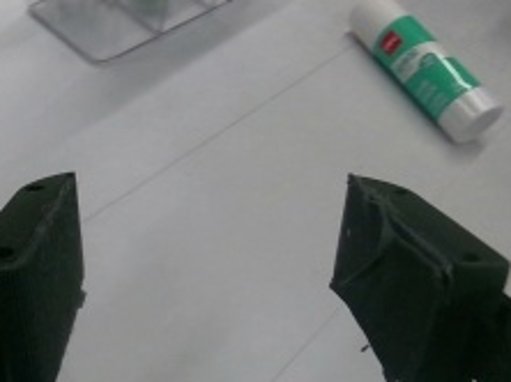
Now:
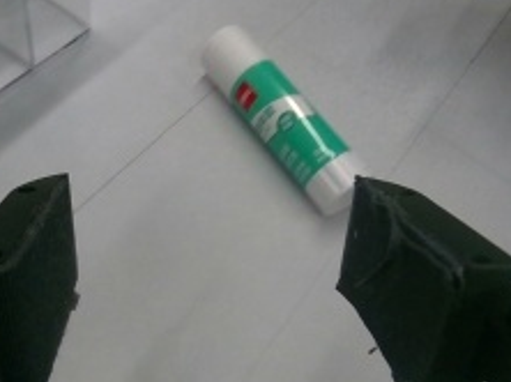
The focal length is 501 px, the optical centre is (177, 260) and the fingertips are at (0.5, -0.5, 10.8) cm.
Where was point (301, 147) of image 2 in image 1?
[440, 81]
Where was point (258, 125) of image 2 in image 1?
[400, 66]
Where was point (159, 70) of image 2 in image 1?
[311, 24]
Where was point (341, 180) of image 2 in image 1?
[477, 106]
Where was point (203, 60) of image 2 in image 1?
[350, 18]
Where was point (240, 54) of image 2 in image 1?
[386, 10]
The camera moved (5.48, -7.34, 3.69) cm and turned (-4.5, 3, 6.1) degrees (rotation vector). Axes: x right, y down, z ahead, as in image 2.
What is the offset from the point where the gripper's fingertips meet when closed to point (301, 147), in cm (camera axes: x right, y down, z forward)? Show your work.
In image 1: (440, 81)
Lens distortion: small
Corrected for the turn = (440, 81) rotated by (4.5, -3, -6.1) degrees = (393, 14)
Shift in y = 14 − 147 = -133 px
Pixels from centre = 14 − 260 = -246 px
Depth = (focal length × move down − pixels from centre × move ahead) ÷ shift = (501 × (-7.34) − (-246) × 3.69) ÷ (-133) = (-3677.34 − (-907.74)) ÷ (-133) = -2769.6 ÷ (-133) = 20.8 cm
Right of the camera = (x − centre x) × depth ÷ focal length = (301 − 177) × 20.8 ÷ 501 = 5.1 cm
Down from the camera = (y − centre y) × depth ÷ focal length = (147 − 260) × 20.8 ÷ 501 = -4.7 cm
Offset = (right, down, depth) − fingertips = (5.1, -4.7, 20.8) − (0.5, -0.5, 10.8) = (4.6, -4.2, 10.0) cm
If I closed now, would that point be between the fingertips? no
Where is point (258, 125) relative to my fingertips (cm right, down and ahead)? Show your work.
In image 1: (400, 66)
Lens distortion: small
Corrected for the turn = (400, 66) rotated by (4.5, -3, -6.1) degrees = (353, 2)
Shift in y = 2 − 125 = -123 px
Pixels from centre = 2 − 260 = -258 px
Depth = (focal length × move down − pixels from centre × move ahead) ÷ shift = (501 × (-7.34) − (-258) × 3.69) ÷ (-123) = (-3677.34 − (-952.02)) ÷ (-123) = -2725.32 ÷ (-123) = 22.2 cm
Right of the camera = (x − centre x) × depth ÷ focal length = (258 − 177) × 22.2 ÷ 501 = 3.6 cm
Down from the camera = (y − centre y) × depth ÷ focal length = (125 − 260) × 22.2 ÷ 501 = -6.0 cm
Offset = (right, down, depth) − fingertips = (3.6, -6.0, 22.2) − (0.5, -0.5, 10.8) = (3.1, -5.5, 11.4) cm
If I closed now, would that point be between the fingertips? no
